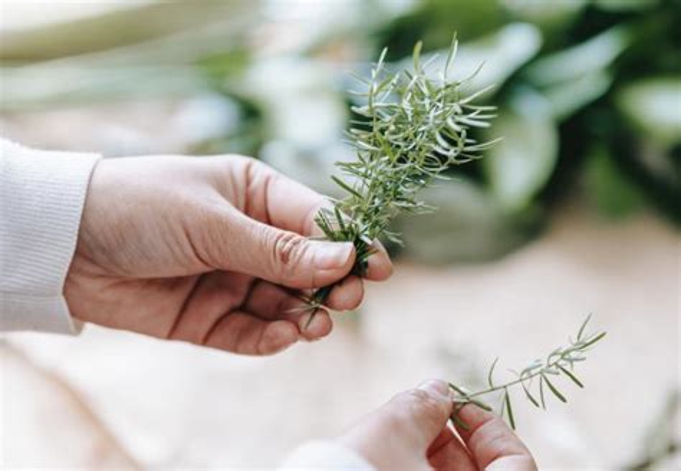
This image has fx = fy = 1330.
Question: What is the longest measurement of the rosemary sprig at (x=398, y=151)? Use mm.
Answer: 135 millimeters

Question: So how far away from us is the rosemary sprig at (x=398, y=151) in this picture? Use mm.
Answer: 556 millimeters

